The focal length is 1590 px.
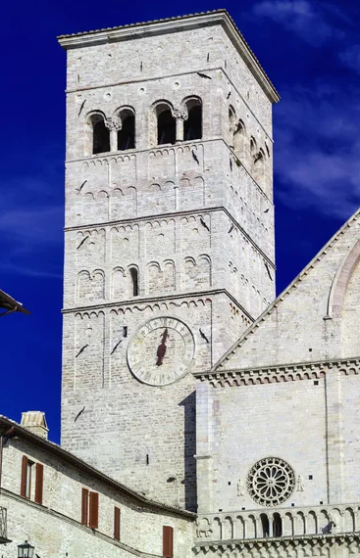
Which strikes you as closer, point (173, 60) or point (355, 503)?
point (355, 503)

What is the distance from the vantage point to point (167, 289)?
5535 cm

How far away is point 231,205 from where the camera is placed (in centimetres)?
5680

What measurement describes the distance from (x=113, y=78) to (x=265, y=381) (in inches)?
585

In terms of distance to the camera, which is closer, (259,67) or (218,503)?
(218,503)

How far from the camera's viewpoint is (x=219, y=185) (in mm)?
56020

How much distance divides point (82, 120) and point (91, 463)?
1336 cm

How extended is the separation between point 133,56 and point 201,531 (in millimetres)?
19171

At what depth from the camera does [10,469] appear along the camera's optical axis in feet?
136

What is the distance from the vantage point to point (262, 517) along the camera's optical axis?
48.7m

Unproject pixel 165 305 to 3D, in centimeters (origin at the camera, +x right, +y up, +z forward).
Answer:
(-51, -94, 5510)

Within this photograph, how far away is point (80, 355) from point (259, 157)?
11.6m

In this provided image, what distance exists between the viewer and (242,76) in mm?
60350

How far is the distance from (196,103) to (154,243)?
5.69 metres

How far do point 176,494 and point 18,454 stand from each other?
11201 millimetres

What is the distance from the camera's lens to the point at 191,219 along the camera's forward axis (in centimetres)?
5596

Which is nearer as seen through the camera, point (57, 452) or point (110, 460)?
point (57, 452)

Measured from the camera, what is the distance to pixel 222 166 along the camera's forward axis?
56.4 metres

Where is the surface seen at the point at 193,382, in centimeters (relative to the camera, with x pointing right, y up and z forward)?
(46, -348, 5348)

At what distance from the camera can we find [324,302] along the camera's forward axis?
166 feet

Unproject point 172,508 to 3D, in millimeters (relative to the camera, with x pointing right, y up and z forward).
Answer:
(-239, -7020, 48518)
